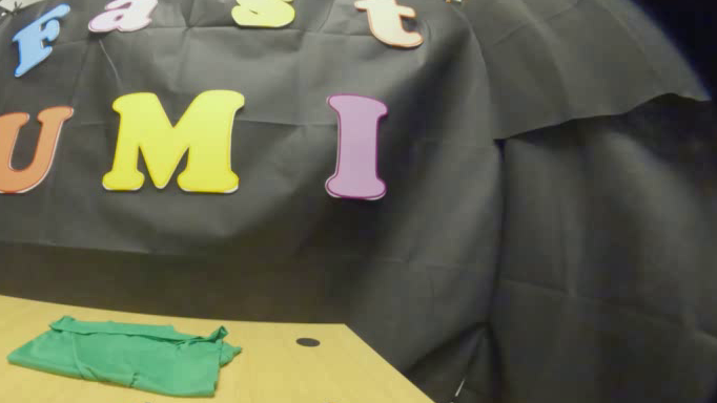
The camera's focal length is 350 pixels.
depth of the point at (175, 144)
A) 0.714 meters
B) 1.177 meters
A)
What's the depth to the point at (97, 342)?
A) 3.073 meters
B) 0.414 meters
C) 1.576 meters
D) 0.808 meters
B)
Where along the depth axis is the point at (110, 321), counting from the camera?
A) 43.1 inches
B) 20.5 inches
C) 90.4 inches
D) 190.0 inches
B)
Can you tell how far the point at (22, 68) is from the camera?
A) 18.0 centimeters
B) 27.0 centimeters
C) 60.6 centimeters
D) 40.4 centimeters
C)
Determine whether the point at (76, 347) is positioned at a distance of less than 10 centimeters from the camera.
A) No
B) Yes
A)
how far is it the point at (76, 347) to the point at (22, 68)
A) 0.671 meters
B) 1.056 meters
B)
